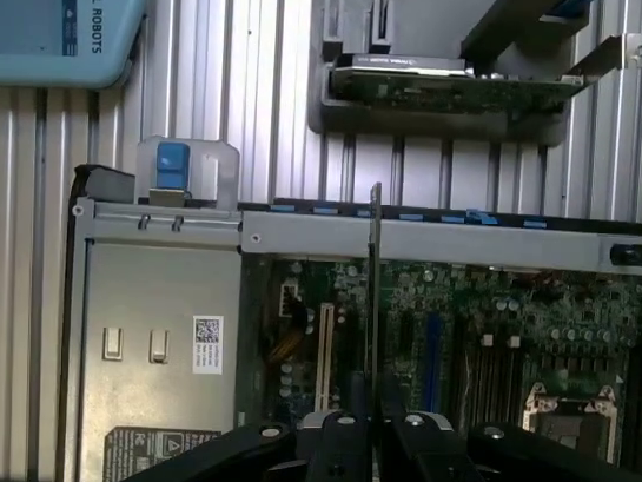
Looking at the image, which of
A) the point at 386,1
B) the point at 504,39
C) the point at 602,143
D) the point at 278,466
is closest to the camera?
the point at 278,466

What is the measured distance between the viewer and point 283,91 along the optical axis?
368mm

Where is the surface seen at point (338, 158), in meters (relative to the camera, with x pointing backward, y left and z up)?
(-0.369, -0.014, 0.065)

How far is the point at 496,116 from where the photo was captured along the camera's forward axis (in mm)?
362

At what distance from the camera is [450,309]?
1.155 ft

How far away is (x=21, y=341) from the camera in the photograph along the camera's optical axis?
0.363 meters

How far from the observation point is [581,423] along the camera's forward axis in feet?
1.161

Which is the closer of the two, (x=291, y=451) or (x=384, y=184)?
(x=291, y=451)

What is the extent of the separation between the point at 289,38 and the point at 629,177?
30.1 cm

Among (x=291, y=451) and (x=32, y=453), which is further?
(x=32, y=453)

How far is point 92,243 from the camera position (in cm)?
19.9

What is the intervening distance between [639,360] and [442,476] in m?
0.360

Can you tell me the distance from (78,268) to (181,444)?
0.089 m

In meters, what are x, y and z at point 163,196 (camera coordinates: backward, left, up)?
(-0.204, 0.069, 0.020)

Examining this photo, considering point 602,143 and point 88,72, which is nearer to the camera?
point 88,72

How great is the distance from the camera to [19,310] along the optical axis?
14.29 inches

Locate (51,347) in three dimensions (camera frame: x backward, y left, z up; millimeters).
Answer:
(-364, 211, -83)

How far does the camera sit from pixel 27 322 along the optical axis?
14.30 inches

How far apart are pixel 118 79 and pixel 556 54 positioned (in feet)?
1.106

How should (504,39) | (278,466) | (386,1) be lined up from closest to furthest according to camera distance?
1. (278,466)
2. (504,39)
3. (386,1)

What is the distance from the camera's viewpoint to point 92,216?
19.7cm

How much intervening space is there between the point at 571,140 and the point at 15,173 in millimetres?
443

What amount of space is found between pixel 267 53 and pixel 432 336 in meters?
0.255
